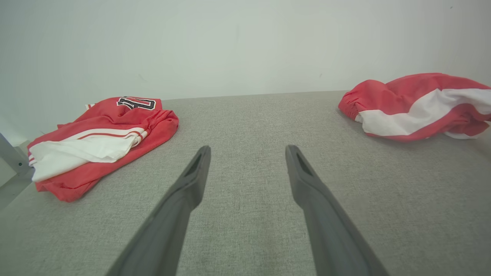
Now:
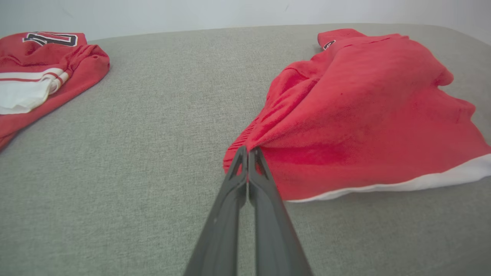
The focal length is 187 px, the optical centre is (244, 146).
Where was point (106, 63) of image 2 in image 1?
[176, 125]
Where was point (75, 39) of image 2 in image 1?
[154, 103]
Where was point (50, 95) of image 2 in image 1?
[131, 149]
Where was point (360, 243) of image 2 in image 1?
out of view
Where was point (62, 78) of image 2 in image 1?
[143, 135]
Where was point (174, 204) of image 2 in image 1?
[232, 261]
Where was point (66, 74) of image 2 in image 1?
[145, 132]
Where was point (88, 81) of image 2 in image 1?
[161, 139]
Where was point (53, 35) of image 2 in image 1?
[138, 100]
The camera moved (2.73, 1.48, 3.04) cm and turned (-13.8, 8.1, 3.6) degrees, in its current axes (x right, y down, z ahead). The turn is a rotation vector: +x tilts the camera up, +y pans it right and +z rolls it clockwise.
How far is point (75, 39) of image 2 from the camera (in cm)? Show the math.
In image 1: (154, 103)
Lens distortion: too large to triangulate
Depth by eye ≈ 26.0 cm
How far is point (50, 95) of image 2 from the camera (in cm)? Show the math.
In image 1: (131, 149)
Lens distortion: too large to triangulate
Depth by eye ≈ 21.2 cm
